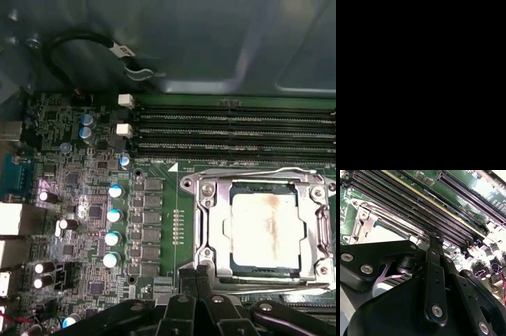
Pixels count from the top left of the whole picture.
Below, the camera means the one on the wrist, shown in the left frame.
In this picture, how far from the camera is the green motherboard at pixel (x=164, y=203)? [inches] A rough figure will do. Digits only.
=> 7
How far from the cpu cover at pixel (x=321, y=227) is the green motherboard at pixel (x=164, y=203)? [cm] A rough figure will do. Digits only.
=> 10
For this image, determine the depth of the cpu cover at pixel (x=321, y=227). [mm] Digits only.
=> 165
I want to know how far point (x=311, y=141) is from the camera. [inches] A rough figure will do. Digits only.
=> 7
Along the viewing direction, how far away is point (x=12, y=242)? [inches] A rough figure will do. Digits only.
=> 6
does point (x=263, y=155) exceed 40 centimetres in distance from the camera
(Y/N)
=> N
